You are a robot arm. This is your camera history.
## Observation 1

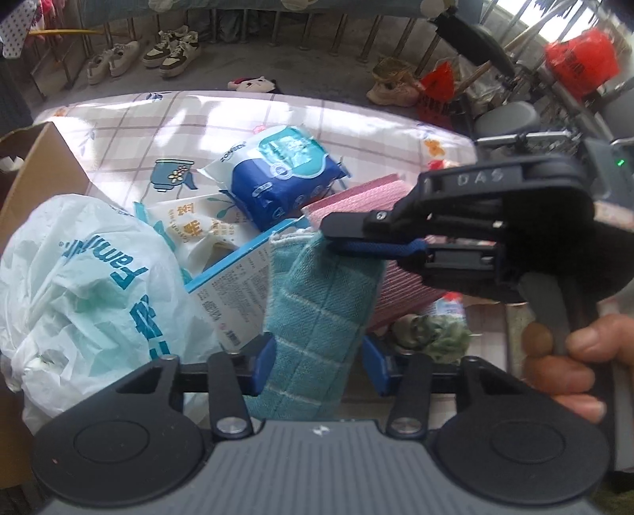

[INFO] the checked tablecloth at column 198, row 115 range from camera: 0.33 m.
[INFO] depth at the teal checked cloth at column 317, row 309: 0.18 m.
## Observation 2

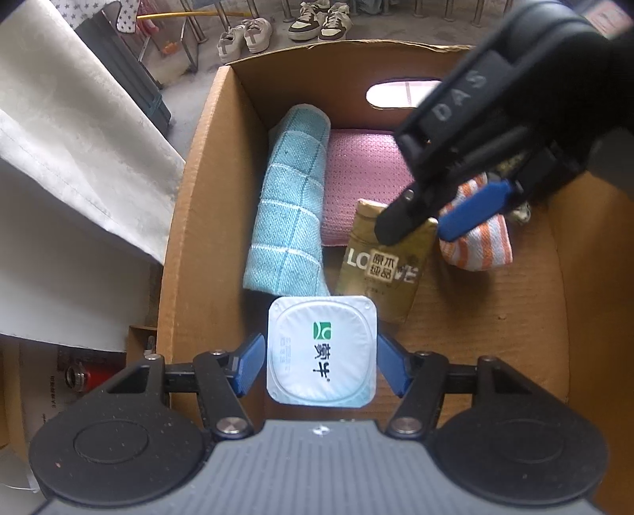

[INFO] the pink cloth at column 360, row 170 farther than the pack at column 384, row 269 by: 0.04 m.
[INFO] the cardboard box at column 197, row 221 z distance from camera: 0.15 m.
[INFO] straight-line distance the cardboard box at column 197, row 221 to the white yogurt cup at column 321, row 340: 0.09 m.
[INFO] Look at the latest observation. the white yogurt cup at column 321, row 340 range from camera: 0.13 m.
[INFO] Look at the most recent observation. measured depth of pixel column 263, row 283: 0.17 m.
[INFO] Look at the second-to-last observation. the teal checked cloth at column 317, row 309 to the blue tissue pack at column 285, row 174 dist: 0.14 m.
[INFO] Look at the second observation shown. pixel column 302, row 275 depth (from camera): 0.18 m.
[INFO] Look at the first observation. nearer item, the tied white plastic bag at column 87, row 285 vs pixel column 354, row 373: The tied white plastic bag at column 87, row 285.
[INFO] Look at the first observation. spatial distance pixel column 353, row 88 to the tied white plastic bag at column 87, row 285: 1.22 m.
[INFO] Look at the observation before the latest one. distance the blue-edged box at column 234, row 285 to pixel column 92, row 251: 0.11 m.
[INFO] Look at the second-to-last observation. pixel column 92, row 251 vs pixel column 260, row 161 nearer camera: Pixel column 92, row 251.
